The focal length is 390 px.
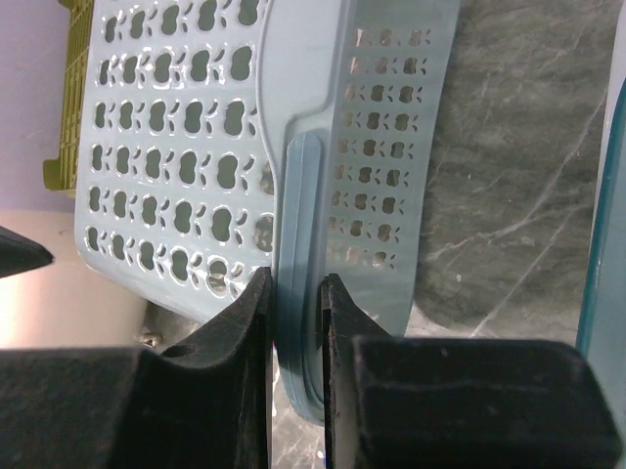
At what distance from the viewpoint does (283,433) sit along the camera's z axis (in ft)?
1.35

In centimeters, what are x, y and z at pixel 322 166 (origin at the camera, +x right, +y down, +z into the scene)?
(0.1, -2.2, 12.7)

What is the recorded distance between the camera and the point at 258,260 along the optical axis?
15.1 centimetres

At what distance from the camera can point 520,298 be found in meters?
0.25

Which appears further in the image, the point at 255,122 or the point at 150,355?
the point at 255,122

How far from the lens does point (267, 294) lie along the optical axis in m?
0.12

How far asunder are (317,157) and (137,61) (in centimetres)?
12.1

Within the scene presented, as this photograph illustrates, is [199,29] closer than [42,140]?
Yes

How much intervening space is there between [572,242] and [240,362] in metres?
0.24

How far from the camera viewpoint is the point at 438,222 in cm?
29.9

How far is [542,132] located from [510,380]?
265 millimetres

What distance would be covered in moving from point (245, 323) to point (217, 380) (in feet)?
0.13

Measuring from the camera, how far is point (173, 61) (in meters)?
0.17

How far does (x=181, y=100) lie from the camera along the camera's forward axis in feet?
0.56

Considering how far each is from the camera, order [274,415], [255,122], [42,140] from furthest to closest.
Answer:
1. [42,140]
2. [274,415]
3. [255,122]

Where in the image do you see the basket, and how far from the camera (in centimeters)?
[165,147], 17.6 centimeters

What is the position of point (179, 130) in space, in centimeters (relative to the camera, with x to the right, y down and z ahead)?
(-6.3, -4.5, 17.2)

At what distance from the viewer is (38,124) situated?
63.7 centimetres
